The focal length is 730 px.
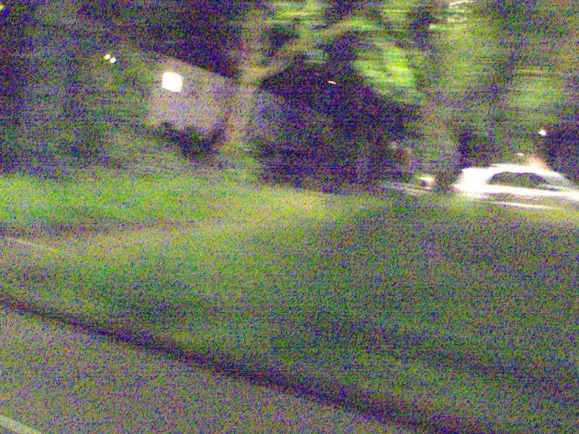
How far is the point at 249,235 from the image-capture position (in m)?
8.67

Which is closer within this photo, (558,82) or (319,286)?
(319,286)

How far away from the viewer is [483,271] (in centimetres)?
772

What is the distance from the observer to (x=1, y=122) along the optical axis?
1563cm

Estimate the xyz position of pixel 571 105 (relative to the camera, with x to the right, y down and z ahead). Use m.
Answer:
(5.07, -1.93, 12.93)

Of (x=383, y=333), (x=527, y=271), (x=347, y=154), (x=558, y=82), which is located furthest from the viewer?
(x=347, y=154)

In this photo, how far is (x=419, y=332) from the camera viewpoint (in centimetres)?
592

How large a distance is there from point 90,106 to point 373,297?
11.8 meters

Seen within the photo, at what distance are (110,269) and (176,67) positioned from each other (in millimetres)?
35642

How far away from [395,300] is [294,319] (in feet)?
4.00

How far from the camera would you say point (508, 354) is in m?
5.29

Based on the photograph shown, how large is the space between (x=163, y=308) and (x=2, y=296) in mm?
1776

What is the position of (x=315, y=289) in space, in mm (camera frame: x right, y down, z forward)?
(254, 679, 7068)

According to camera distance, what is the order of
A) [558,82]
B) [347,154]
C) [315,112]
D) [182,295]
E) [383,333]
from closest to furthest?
[383,333], [182,295], [558,82], [347,154], [315,112]

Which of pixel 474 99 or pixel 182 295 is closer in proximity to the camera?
pixel 182 295

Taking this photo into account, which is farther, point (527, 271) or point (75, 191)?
point (75, 191)

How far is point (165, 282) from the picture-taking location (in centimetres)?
751

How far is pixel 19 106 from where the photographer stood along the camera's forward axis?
15.8 meters

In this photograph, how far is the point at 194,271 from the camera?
774 cm

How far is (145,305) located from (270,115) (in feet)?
172

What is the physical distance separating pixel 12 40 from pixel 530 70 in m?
11.2

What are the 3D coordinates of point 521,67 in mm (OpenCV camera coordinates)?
(4334, -2692, 13449)

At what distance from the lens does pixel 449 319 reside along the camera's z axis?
622 cm
